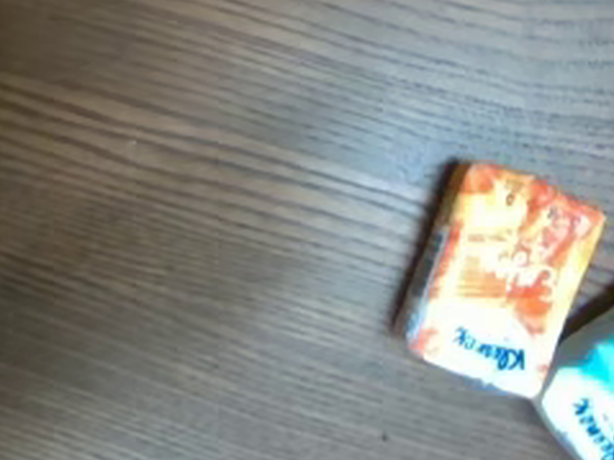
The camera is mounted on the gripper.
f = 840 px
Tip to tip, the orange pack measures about 3.0 inches.
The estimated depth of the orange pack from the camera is 12.0 inches.
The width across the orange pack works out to 2.1 inches.
